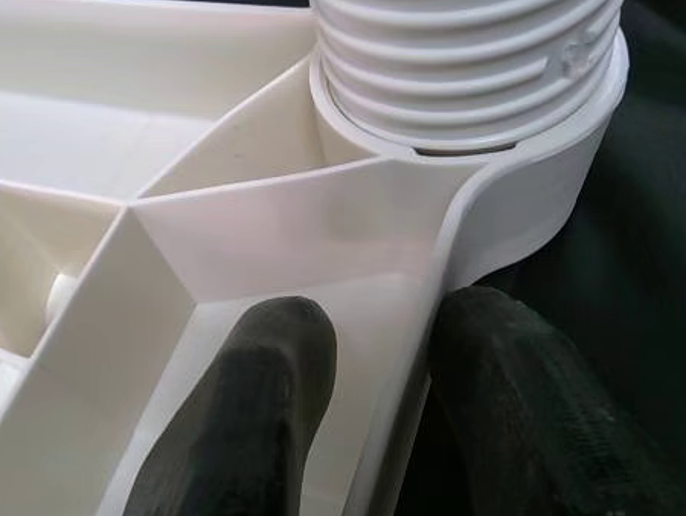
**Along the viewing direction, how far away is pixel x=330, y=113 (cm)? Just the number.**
11.1

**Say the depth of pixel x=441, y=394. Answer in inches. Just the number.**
3.7

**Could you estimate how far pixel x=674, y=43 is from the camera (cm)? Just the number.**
16.7

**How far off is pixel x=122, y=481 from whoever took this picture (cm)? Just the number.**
12.5

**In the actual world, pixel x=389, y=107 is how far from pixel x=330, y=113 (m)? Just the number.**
0.014

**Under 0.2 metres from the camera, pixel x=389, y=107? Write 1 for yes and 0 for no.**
1

